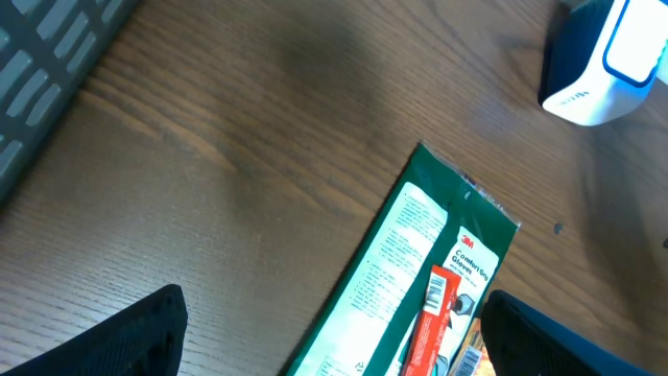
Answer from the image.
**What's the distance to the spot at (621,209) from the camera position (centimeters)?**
Approximately 42.3 centimeters

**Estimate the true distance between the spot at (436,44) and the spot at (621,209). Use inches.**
Approximately 12.6 inches

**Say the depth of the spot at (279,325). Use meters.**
Approximately 0.267 meters

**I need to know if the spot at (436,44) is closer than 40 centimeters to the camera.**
Yes

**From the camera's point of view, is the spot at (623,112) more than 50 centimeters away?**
No

